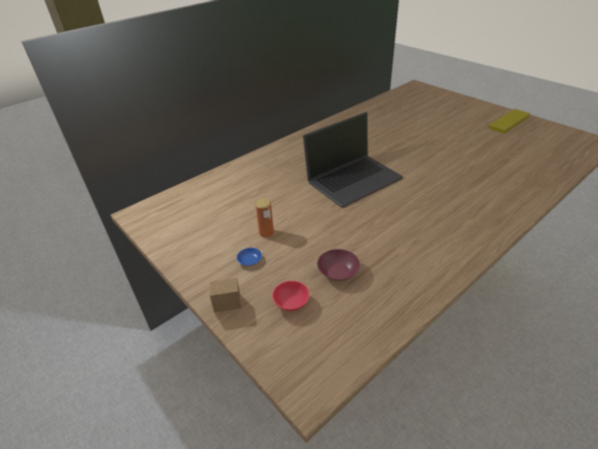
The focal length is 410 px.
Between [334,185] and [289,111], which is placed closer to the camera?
[334,185]

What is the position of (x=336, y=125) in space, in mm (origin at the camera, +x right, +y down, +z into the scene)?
(144, -385, 1610)

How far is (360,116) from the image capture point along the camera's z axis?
5.458 feet

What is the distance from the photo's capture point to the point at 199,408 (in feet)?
6.140

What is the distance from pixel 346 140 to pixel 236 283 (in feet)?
2.648

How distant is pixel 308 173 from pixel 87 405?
1.469 metres

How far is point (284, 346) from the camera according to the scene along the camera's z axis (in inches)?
42.51

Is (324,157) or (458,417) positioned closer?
(324,157)

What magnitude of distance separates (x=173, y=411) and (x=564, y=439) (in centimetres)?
166.7

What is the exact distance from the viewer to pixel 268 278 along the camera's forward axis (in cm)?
127.1

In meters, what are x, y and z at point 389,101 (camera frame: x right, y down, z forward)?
(0.486, -0.663, 2.233)

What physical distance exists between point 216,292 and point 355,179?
77.4cm

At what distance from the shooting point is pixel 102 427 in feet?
5.987

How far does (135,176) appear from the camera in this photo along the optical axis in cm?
174.0

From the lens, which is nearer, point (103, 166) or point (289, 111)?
point (103, 166)

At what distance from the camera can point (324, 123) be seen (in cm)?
206.6

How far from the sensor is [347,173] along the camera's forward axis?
167.6 centimetres

